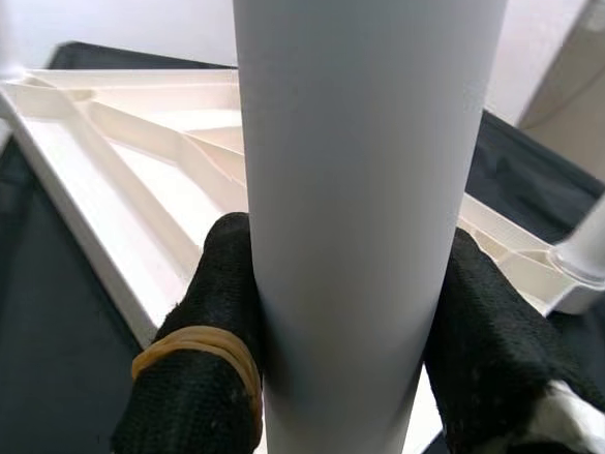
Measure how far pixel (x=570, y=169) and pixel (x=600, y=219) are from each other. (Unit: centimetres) 43.3 centimetres
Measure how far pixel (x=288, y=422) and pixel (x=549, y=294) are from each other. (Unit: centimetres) 36.9 centimetres
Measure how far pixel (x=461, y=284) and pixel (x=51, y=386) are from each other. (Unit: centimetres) 24.4 centimetres
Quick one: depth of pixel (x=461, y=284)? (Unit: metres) 0.068 metres
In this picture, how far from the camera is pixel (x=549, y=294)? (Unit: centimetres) 37.4 centimetres
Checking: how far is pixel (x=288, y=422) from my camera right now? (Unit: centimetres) 8.1 centimetres
